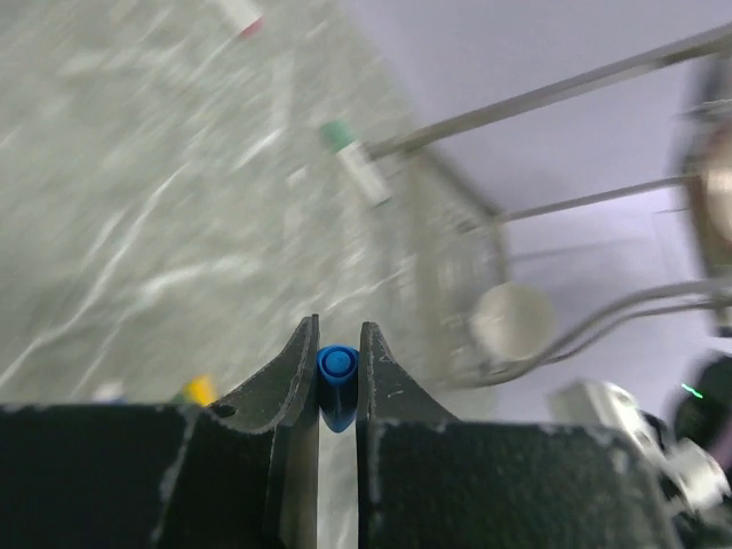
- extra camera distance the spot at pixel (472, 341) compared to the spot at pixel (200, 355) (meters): 0.465
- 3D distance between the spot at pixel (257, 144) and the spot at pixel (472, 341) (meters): 0.513
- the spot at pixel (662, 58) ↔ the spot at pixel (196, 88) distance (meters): 0.376
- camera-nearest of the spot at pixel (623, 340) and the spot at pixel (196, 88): spot at pixel (196, 88)
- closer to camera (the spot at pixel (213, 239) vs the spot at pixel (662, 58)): spot at pixel (213, 239)
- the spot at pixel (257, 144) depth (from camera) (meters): 0.370
